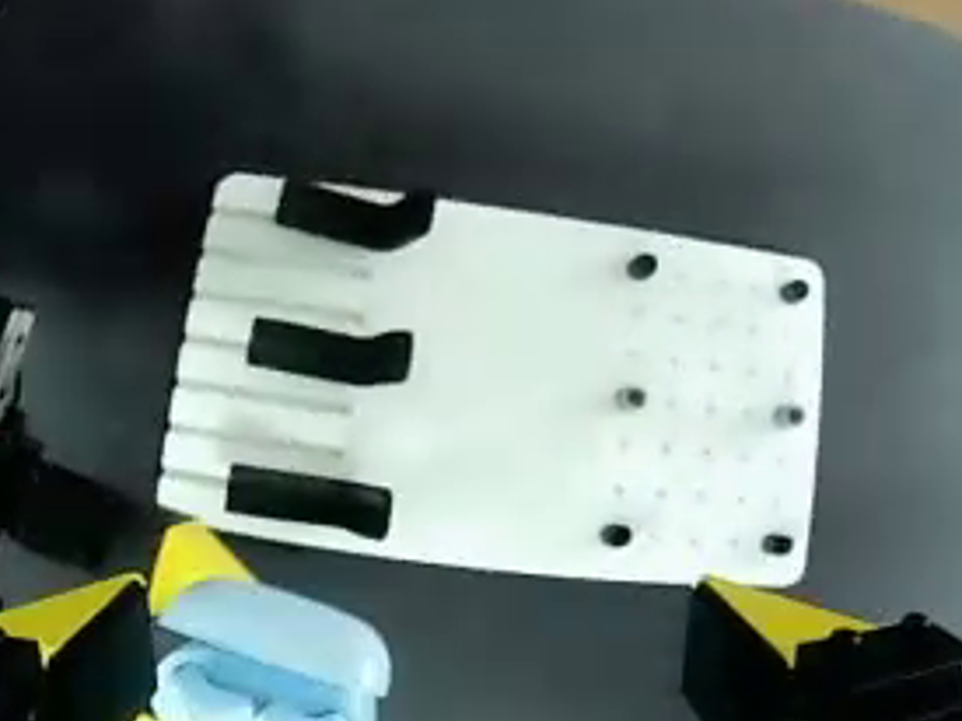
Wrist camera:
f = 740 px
Prompt: Width of the flat white rectangular board please. No need to be exact. Say it as you would aloud.
Response: Six inches

Prompt: The flat white rectangular board — depth? No need to be exact. Say it as you would aloud.
Response: Thirteen inches

